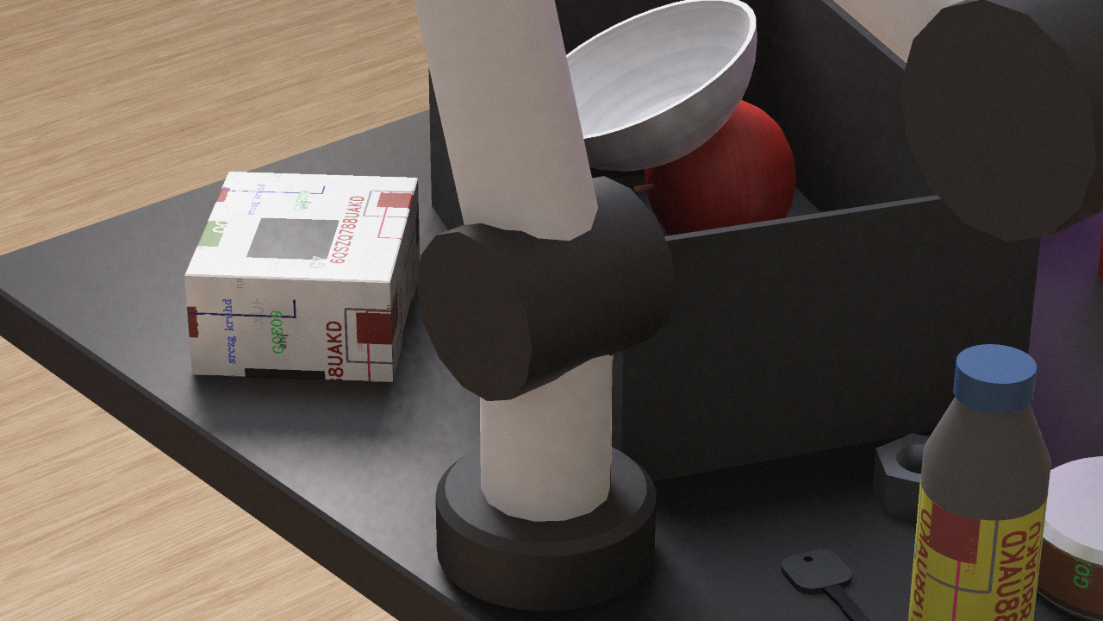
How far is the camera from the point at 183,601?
2.49m

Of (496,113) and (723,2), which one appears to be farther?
(723,2)

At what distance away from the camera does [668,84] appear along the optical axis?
128.9cm

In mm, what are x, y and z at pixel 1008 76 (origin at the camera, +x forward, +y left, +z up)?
(694, -127, 65)

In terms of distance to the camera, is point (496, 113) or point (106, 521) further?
point (106, 521)

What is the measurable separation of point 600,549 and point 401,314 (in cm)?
24.4

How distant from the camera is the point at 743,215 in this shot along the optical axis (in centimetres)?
125.9

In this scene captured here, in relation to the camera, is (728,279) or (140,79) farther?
(140,79)

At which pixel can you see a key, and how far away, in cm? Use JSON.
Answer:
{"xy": [822, 579], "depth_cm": 104.3}

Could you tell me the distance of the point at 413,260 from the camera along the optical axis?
4.124ft

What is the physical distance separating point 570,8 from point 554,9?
36.2cm

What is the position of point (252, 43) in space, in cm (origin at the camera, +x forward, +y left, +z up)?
(377.3, 45.2, 40.4)

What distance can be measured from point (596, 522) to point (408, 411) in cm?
17.3

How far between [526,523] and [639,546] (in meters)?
0.05

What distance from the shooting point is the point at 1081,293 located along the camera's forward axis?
1.27 m

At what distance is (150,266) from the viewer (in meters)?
1.30

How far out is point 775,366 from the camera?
1108 millimetres

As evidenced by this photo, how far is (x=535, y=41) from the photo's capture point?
3.138ft

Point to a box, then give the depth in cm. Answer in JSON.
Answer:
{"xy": [304, 277], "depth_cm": 116.9}
